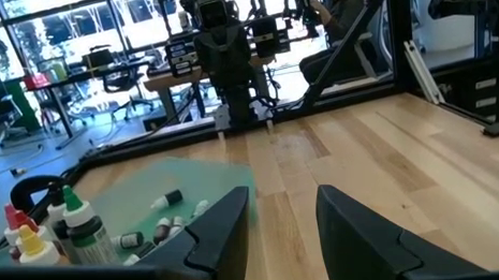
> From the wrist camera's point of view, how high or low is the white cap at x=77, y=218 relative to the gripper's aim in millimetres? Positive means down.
+134
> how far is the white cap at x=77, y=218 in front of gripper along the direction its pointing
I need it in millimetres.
203
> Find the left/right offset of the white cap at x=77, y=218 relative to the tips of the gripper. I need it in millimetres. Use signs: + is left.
+187
